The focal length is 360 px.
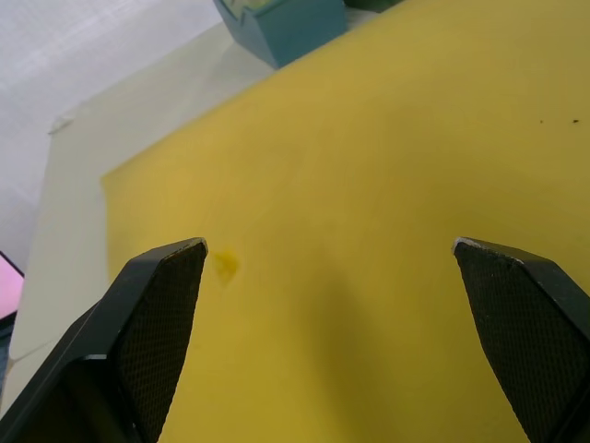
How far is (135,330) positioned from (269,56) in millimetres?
365

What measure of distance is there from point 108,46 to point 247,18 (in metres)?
0.375

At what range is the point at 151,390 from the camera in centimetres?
6.5

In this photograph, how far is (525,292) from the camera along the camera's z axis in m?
0.070

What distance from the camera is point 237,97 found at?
0.346 meters

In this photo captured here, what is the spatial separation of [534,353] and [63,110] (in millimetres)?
766

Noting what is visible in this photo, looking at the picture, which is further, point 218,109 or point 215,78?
point 215,78

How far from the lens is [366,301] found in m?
0.148

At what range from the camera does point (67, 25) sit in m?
0.576

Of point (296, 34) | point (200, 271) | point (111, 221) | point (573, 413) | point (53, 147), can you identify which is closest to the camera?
point (573, 413)

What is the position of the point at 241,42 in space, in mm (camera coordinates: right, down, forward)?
(-65, -215, 445)

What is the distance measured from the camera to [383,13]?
13.46 inches

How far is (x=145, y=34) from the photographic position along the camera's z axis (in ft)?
2.024

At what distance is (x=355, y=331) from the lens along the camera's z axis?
0.457 ft

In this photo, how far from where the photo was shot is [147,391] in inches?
2.51

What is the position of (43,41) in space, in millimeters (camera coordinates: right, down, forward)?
(-402, -281, 578)

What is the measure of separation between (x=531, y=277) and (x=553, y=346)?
13mm

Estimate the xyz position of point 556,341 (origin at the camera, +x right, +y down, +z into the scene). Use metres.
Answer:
(0.046, 0.022, 0.062)

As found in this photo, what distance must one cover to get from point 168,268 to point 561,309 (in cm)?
7.3

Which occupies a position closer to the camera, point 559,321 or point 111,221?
point 559,321

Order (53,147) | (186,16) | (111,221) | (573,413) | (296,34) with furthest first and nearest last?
(186,16)
(53,147)
(296,34)
(111,221)
(573,413)

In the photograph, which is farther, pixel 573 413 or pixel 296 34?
pixel 296 34

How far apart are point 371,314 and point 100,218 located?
26.8 centimetres
